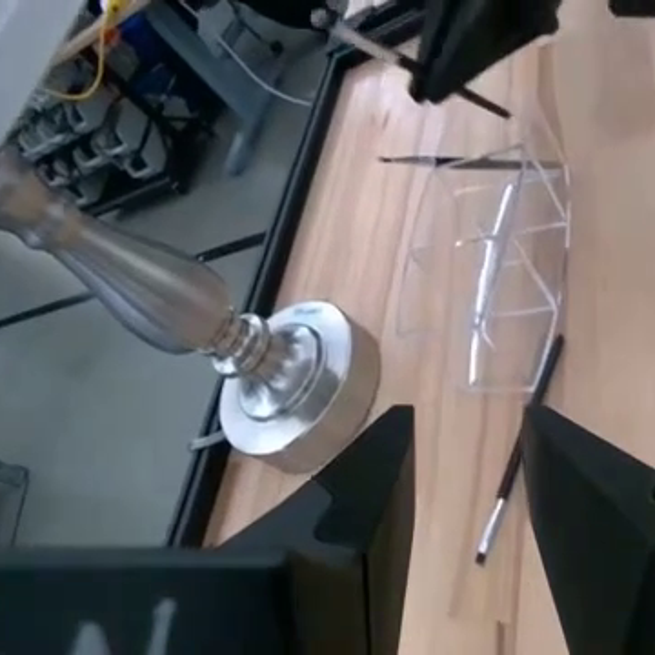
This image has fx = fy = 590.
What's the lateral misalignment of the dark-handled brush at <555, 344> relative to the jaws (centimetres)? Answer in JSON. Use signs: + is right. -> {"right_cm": 7.2}
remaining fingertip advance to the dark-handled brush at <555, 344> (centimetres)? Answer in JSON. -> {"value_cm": 23.7}
